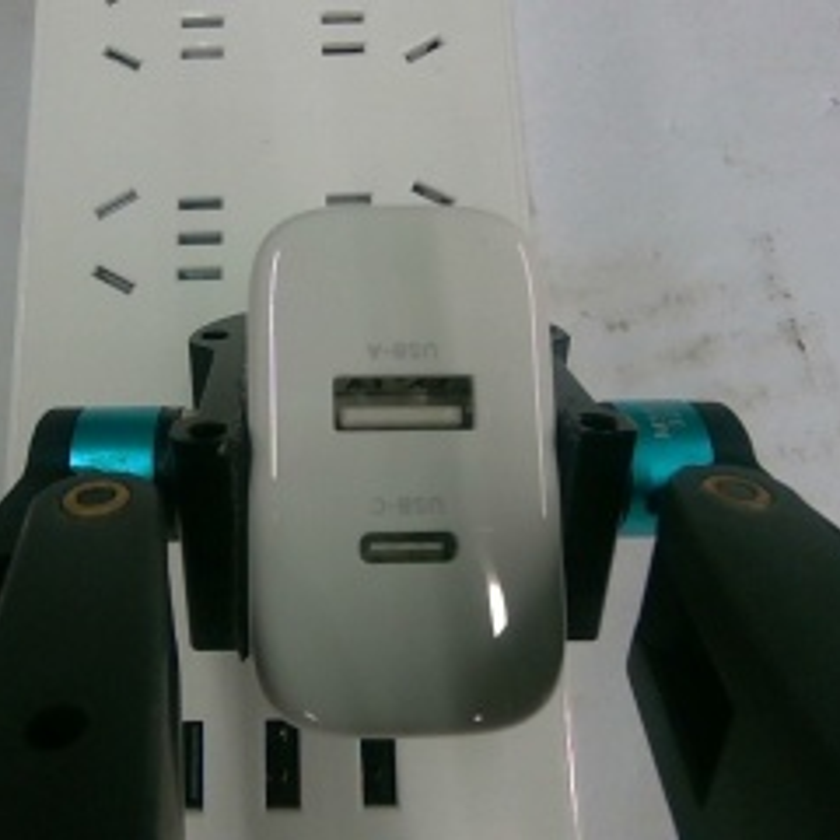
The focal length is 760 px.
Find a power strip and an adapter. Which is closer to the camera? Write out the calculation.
Power strip: at (232, 113), depth ≈ 13.3 cm
Adapter: at (407, 565), depth ≈ 8.3 cm
Depths: 8.3 < 13.3
Answer: adapter
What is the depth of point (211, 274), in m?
0.13
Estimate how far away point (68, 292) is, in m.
0.13
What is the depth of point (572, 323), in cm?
15.5
